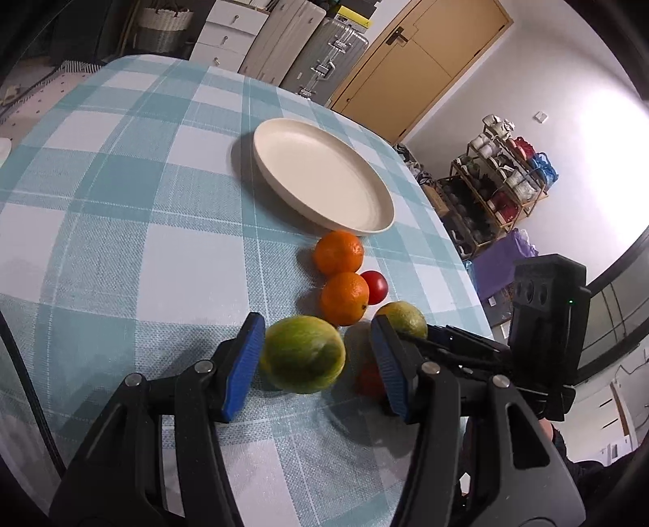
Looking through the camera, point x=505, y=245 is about 149 centimetres away.
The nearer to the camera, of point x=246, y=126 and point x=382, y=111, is point x=246, y=126.
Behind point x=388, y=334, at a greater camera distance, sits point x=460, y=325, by 26 centimetres.
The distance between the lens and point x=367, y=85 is 218 centimetres.
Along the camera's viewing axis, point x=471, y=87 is 205 centimetres out.
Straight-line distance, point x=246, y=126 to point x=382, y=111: 274 centimetres.
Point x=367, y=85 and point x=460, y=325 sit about 266 centimetres from each other.
